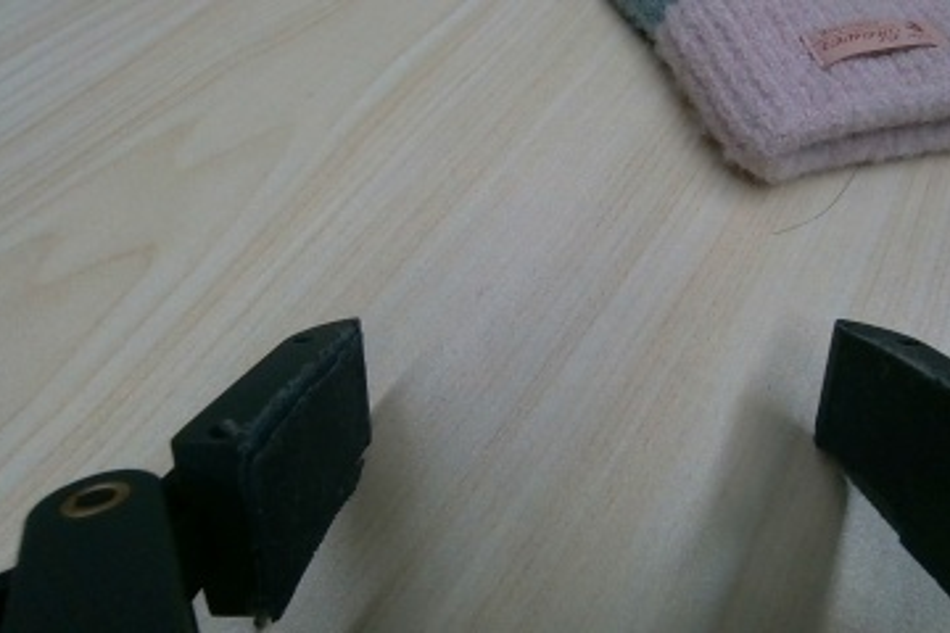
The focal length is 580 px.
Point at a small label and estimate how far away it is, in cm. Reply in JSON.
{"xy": [874, 35], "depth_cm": 12.9}
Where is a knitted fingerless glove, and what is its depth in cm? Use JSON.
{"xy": [948, 83], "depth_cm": 12.3}
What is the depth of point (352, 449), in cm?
8.4
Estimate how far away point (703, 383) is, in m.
0.109
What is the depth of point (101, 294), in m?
0.117
